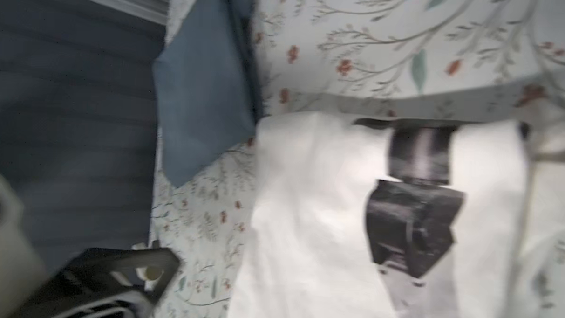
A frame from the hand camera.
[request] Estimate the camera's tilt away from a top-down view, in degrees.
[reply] 51
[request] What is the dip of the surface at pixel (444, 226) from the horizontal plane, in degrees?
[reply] 2
